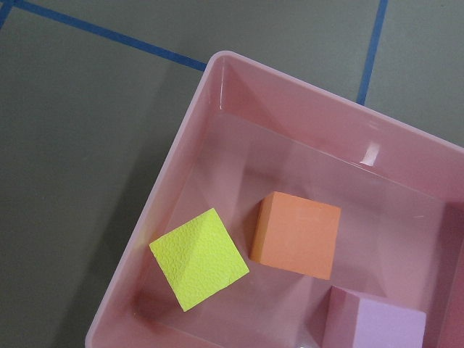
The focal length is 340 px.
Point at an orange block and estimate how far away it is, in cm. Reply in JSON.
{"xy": [295, 235], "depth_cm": 28.5}
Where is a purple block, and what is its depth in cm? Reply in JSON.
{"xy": [363, 320], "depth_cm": 28.0}
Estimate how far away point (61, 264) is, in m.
0.32
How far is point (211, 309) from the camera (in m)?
0.33
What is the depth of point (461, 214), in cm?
36.8
